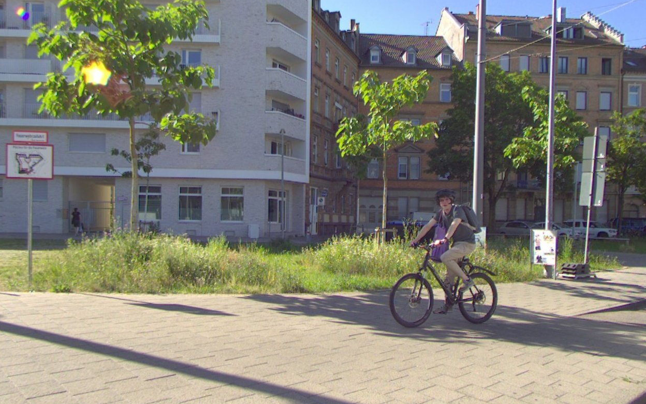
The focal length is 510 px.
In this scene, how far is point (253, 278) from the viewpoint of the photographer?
9.74 metres

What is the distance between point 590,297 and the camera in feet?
34.3

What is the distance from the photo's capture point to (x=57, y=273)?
9.22 meters

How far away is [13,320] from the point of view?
19.3 feet

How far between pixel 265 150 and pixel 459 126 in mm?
12598

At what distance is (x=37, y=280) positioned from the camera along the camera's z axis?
28.1ft

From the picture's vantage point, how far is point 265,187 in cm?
3458

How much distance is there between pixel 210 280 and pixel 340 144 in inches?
241

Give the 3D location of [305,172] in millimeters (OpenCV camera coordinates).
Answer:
(-1307, -2052, 37086)

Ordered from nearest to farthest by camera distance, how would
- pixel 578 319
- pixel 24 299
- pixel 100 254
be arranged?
pixel 24 299 → pixel 578 319 → pixel 100 254

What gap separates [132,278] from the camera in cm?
912

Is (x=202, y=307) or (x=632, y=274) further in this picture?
(x=632, y=274)

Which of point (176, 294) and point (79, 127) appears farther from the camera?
point (79, 127)

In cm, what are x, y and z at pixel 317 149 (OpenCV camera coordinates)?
(-52, -388, 4034)

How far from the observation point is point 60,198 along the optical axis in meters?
33.2

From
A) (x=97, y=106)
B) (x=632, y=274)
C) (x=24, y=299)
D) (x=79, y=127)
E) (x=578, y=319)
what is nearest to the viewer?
(x=24, y=299)

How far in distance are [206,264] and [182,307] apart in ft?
9.28

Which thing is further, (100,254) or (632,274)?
(632,274)

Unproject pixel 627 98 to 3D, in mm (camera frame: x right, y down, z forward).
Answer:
(29896, -9789, 53511)

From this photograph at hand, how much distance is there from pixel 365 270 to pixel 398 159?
129ft

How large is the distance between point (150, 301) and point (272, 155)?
26956mm

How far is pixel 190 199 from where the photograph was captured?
38307 mm

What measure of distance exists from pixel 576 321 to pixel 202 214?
28924mm
